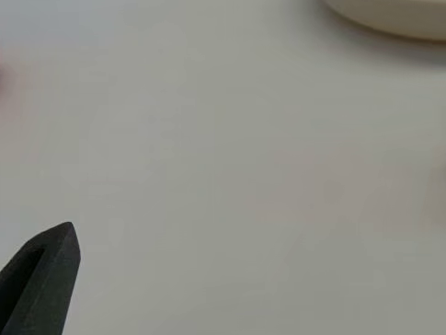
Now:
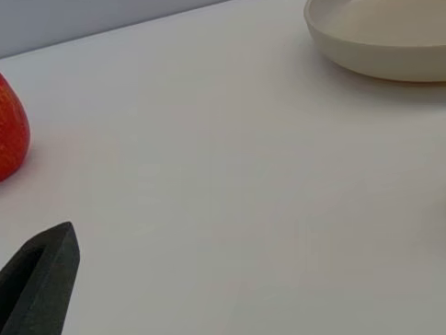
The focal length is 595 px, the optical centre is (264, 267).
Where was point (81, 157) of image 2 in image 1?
[53, 85]
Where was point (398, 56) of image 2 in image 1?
[401, 8]
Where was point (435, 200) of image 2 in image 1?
[429, 166]
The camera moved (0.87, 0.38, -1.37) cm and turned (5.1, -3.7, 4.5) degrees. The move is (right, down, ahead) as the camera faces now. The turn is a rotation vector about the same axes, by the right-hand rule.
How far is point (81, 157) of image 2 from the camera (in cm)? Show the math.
Match in image 1: (53, 85)
Lens distortion: small
With the camera's turn undone = (53, 85) rotated by (-5.1, 3.7, -4.5) degrees = (88, 159)
Disparity in x = 88 - 81 = 7 px, too small to triangulate
Depth ≈ 40.4 cm
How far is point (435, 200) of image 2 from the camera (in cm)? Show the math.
Match in image 1: (429, 166)
Lens distortion: small
With the camera's turn undone = (429, 166) rotated by (-5.1, 3.7, -4.5) degrees = (462, 204)
Disparity in x = 462 - 435 = 27 px
Pixels from centre = 462 - 264 = 198 px
Depth = (focal length × move right - pixels from centre × move ahead) / disparity = (595 × 0.87 - 198 × (-1.37)) / 27 = (517.65 - (-271.26)) / 27 = 788.91 / 27 = 29.2 cm
